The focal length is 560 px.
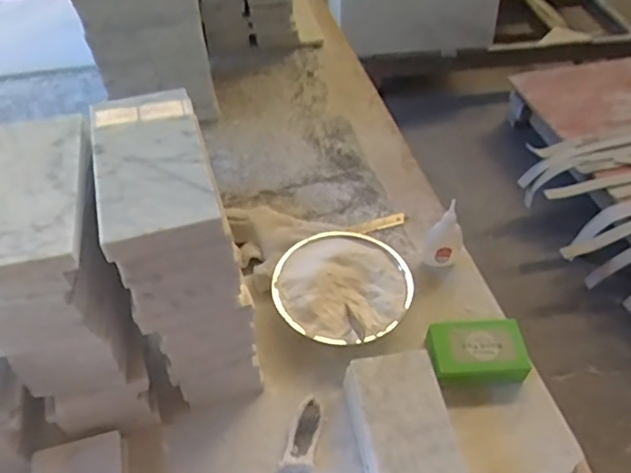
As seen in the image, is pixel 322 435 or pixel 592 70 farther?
pixel 592 70

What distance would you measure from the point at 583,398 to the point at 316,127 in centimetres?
104.6

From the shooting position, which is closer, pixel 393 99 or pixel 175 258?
pixel 175 258

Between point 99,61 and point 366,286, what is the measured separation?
1.580 ft

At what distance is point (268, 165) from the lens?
823 millimetres

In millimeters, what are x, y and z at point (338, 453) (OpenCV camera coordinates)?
(21, 202, 522)

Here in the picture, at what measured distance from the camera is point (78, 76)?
3.219 feet

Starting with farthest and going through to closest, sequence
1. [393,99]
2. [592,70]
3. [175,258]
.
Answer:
[393,99], [592,70], [175,258]

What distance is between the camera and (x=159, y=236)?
0.355 metres

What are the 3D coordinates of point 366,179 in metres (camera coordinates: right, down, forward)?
(0.074, -0.082, 0.813)

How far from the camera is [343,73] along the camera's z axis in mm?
1003

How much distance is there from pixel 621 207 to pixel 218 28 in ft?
4.216

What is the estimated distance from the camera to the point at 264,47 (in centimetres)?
102.0

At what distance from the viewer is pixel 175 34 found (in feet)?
2.445

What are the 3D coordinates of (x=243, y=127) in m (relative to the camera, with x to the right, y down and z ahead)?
(-0.115, -0.174, 0.895)

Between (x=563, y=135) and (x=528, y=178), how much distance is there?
0.300 meters

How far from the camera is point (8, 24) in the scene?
1097 millimetres

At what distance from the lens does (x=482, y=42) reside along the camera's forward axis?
2503 millimetres

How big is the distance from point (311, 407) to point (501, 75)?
2037mm

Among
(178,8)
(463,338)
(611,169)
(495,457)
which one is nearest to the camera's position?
(495,457)

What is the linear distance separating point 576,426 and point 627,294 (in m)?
0.392

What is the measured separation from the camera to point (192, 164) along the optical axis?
1.283ft

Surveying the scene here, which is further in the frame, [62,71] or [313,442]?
[62,71]
